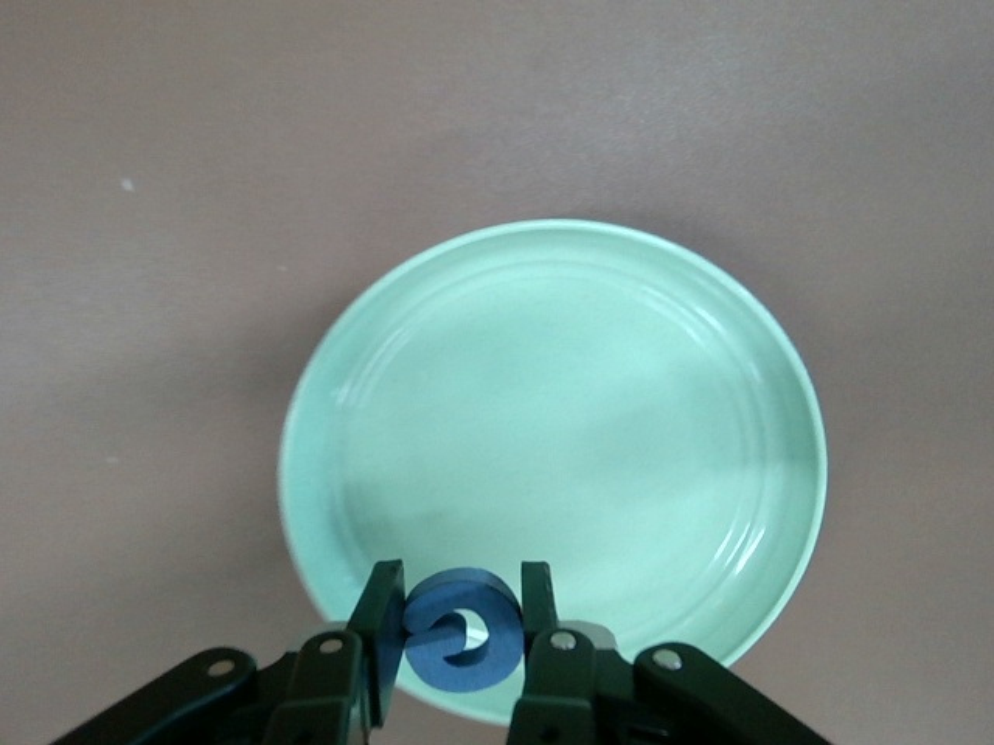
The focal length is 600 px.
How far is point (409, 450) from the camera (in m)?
0.239
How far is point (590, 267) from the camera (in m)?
0.218
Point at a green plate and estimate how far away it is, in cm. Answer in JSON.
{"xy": [564, 395], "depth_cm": 23.3}
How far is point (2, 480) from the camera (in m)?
0.248
